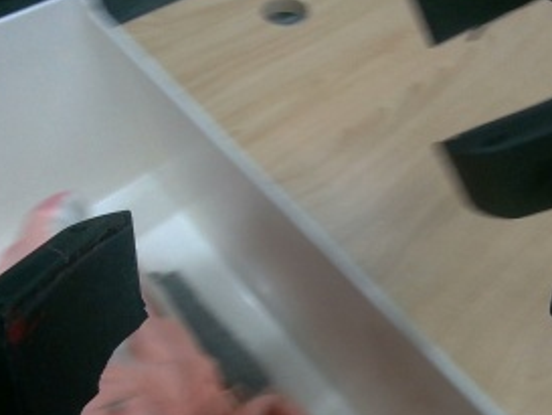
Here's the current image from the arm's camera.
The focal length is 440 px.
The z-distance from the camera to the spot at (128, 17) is 143.7 cm.
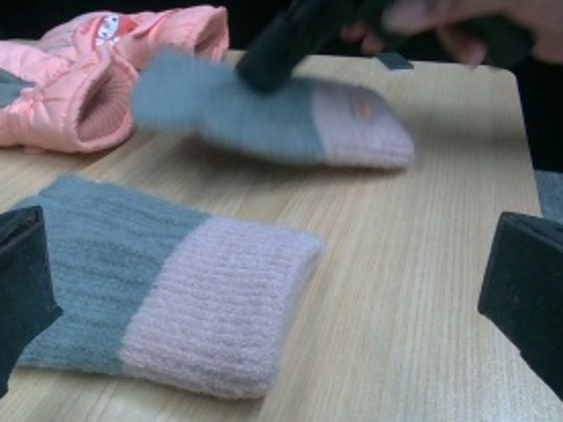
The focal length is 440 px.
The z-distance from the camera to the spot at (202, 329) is 14.4 cm.
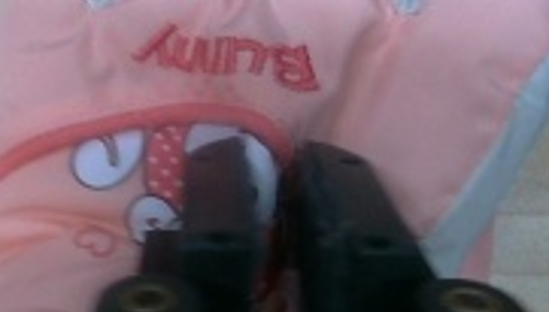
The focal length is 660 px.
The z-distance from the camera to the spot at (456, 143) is 10.7 cm.
